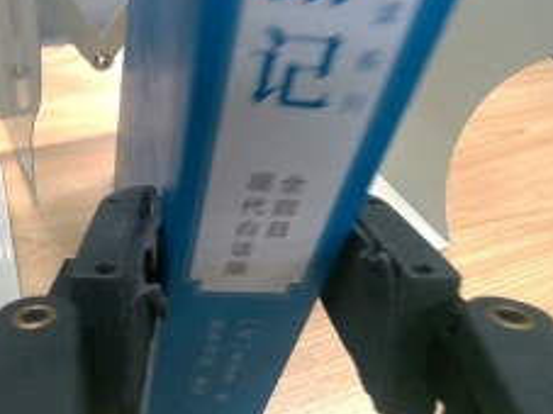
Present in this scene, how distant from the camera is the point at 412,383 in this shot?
0.273 feet

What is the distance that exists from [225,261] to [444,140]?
229mm

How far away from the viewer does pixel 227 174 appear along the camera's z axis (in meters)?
0.072

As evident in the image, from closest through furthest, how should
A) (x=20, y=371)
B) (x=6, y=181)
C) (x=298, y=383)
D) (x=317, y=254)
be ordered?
(x=20, y=371) < (x=317, y=254) < (x=298, y=383) < (x=6, y=181)

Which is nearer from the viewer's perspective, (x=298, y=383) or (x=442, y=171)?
(x=298, y=383)

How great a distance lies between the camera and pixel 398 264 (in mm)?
79

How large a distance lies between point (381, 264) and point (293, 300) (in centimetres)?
1.8

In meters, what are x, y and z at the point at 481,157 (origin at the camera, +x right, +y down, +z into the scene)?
(0.132, -0.033, 0.375)

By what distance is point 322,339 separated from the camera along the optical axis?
0.237 meters

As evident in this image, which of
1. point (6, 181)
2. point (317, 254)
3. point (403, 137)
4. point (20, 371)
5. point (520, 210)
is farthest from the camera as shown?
point (520, 210)

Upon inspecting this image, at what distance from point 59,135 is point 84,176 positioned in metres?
0.039

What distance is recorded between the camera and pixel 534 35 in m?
0.241

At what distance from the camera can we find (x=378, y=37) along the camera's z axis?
6.3 cm

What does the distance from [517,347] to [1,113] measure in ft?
0.847

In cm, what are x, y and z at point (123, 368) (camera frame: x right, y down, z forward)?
(-2.2, 2.3, 7.3)

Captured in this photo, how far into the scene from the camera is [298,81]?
65mm

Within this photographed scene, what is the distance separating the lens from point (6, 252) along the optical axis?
0.222m

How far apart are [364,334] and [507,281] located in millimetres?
231

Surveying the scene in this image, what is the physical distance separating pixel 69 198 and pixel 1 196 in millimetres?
34

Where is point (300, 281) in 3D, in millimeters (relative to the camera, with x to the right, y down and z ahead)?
(4, 12, 89)

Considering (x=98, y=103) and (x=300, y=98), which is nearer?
(x=300, y=98)

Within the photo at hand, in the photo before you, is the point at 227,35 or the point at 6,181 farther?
the point at 6,181

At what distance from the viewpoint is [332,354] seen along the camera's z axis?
0.233 metres
